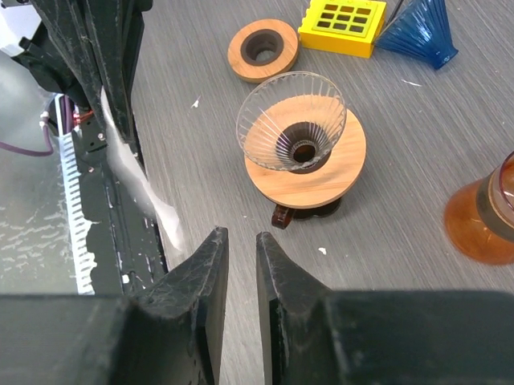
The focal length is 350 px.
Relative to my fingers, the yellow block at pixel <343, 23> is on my right.
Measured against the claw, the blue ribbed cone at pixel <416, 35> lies right.
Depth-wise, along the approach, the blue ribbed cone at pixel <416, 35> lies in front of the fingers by 31.5 centimeters.
